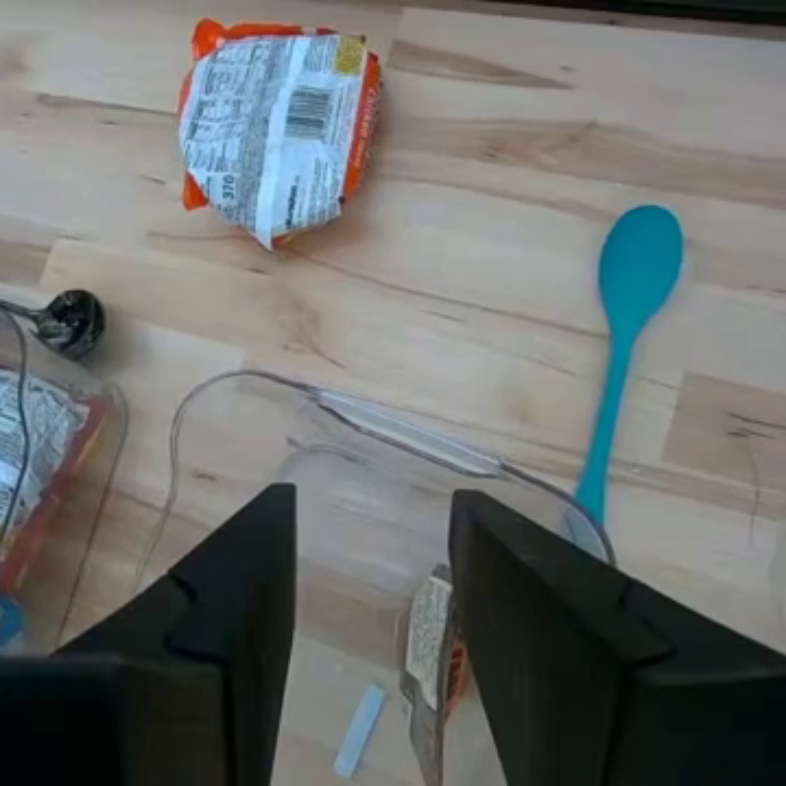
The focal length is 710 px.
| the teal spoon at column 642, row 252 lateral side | Right. |
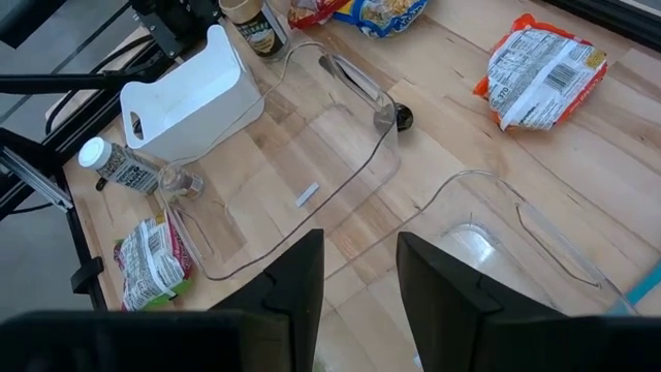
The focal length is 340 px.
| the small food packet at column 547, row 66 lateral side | Right. |
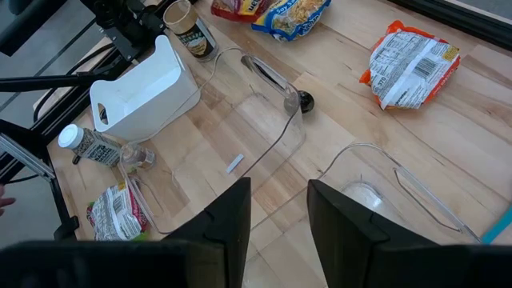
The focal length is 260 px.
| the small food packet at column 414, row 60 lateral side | Right. |
